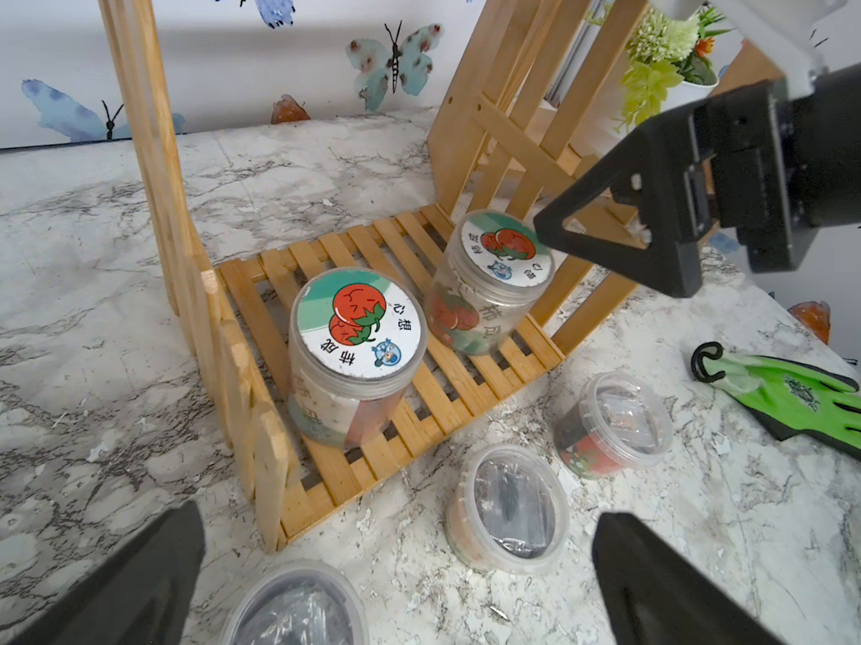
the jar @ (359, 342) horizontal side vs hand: Left
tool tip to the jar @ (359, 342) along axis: 14.1 cm
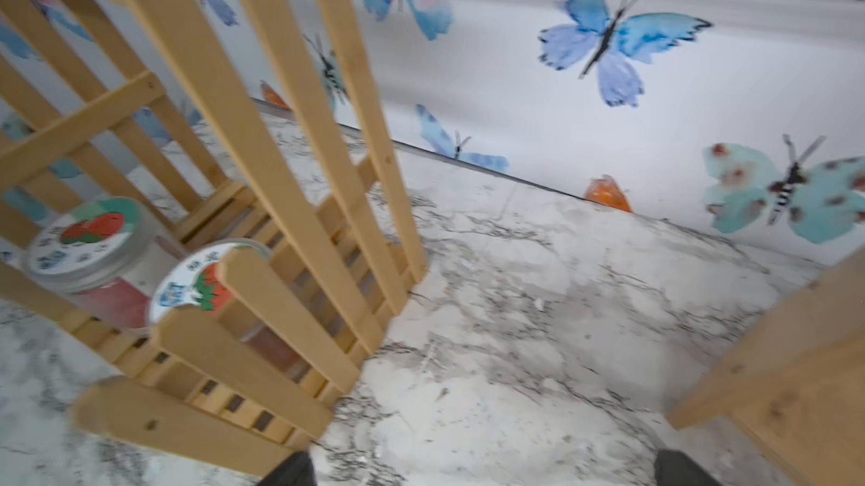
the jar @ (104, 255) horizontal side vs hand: Left
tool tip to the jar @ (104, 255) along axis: 17.9 cm
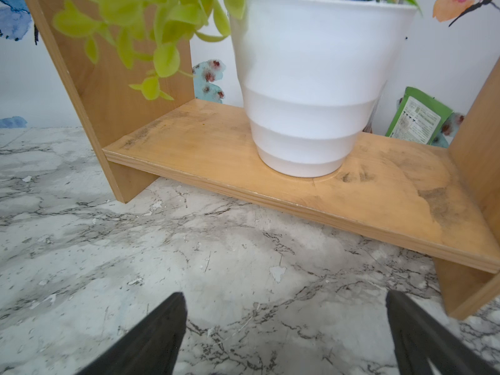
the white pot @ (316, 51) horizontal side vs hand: Right
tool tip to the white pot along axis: 7.1 cm
